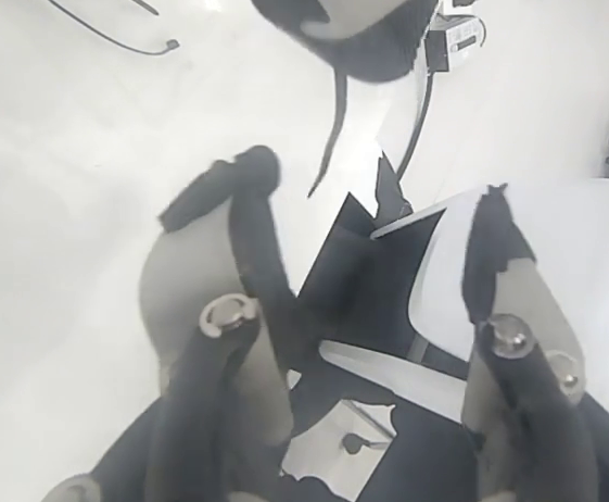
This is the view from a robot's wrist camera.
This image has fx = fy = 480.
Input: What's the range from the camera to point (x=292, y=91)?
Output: roughly 30.7 centimeters
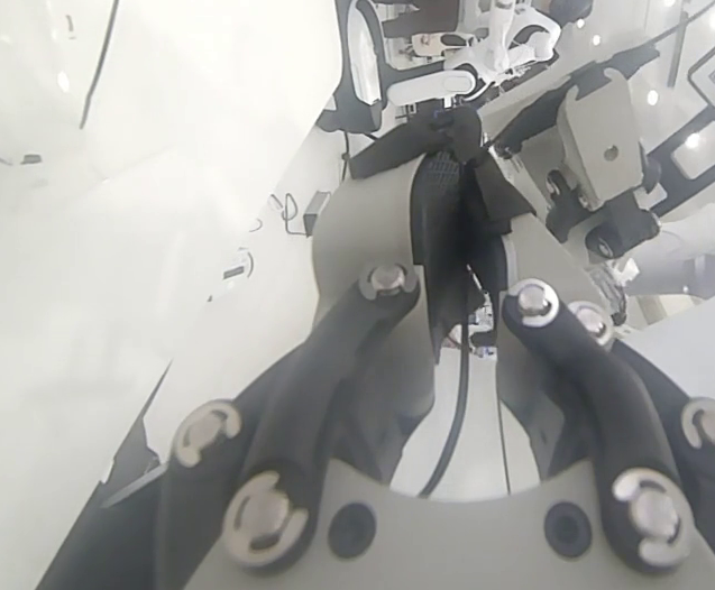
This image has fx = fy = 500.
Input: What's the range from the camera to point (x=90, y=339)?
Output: roughly 30.9 centimeters
